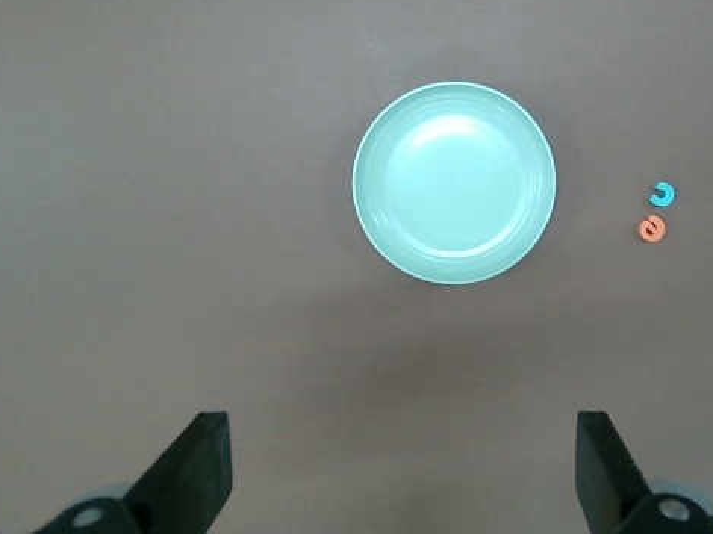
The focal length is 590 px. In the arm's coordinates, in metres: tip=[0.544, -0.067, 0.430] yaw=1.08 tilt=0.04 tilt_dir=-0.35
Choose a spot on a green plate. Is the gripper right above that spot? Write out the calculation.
Green plate: at (453, 165)
Going straight down, the gripper lands at: (429, 210)
Offset right in the image ~ 0.024 m
Offset up in the image ~ 0.044 m
Image right, in the arm's axes = (cos(yaw), sin(yaw)) = (cos(1.08), sin(1.08)) = (0.471, 0.882)
Image up, in the arm's axes = (-sin(yaw), cos(yaw)) = (-0.882, 0.471)
Move = offset right * image right + offset up * image up = 0.024 * (0.471, 0.882) + 0.044 * (-0.882, 0.471) = (-0.028, 0.042) m
Target = tip + move = (0.544, -0.067) + (-0.028, 0.042) = (0.516, -0.025) m
Distance to move = sqrt((-0.028)**2 + 0.042**2) = 0.050 m
Lined up (within 0.02 m)? 0.050 >= 0.02, so no
